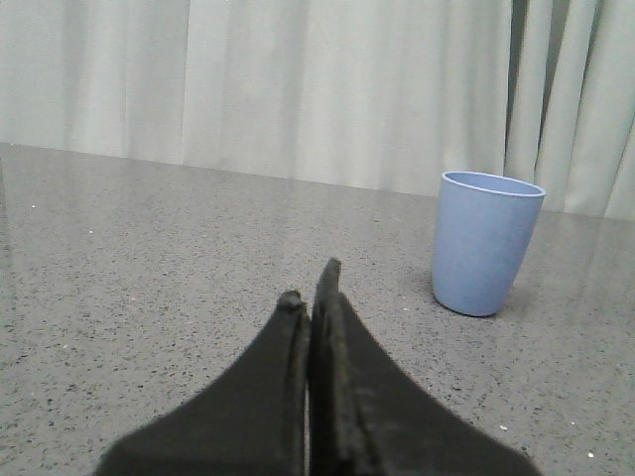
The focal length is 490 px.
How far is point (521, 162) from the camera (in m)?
0.78
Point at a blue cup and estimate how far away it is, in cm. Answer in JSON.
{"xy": [488, 212], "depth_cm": 35.6}
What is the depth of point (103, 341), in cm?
29.7
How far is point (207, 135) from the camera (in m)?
0.77
